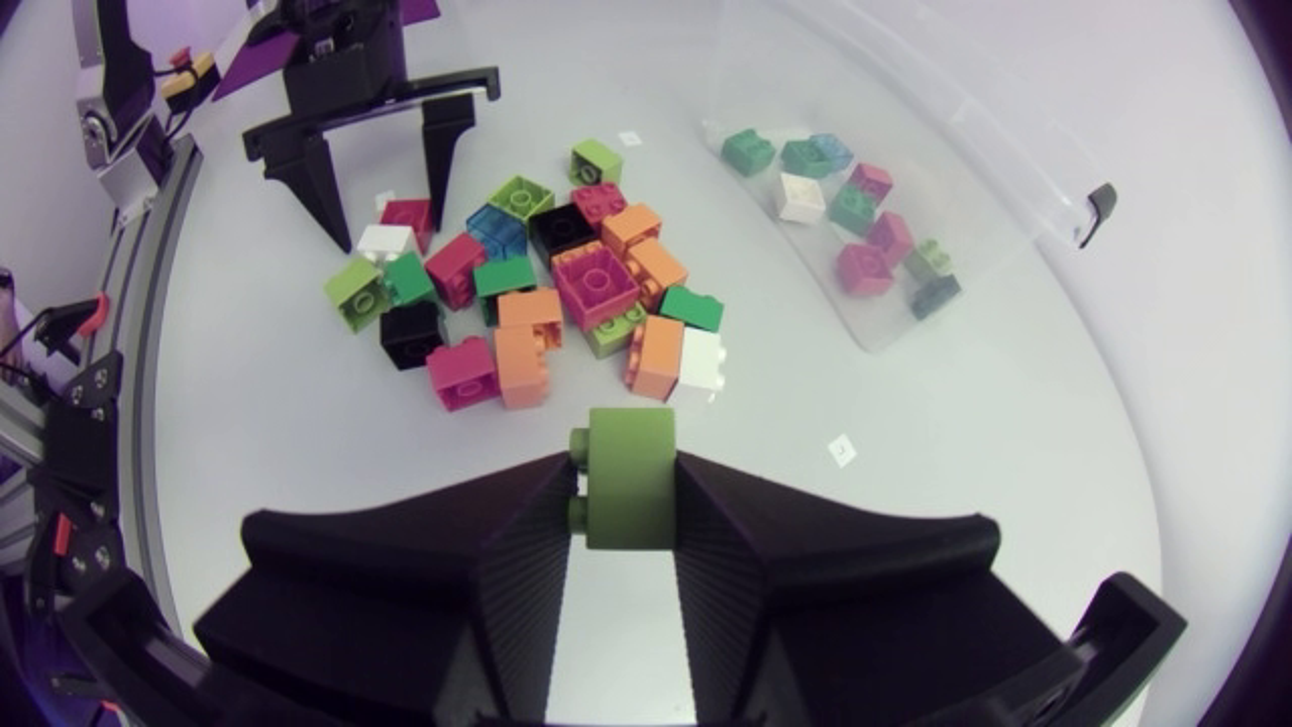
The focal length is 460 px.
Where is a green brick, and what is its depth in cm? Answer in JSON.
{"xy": [628, 455], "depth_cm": 9.5}
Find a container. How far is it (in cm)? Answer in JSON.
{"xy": [967, 223], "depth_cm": 16.6}
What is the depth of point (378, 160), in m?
0.312
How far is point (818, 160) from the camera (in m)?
0.248
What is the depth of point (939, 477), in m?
0.240
